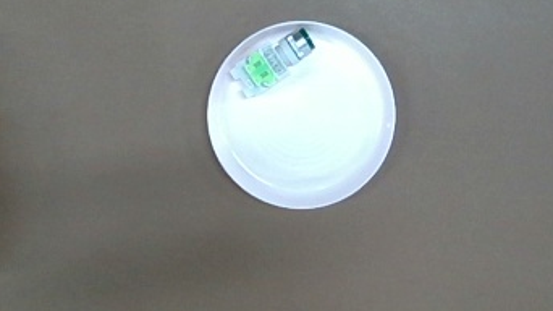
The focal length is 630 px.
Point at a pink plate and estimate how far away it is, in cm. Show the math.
Location: (306, 138)
Endpoints: (207, 115), (395, 115)
Size in pixels = 395 - 207 = 188 px
Actual size ~ 18.5 cm
Distance = focal length * actual size / size in pixels = 630 * 18.5 / 188 = 62.0 cm
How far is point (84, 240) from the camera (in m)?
0.653
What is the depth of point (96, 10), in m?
0.623
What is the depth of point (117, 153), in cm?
64.1
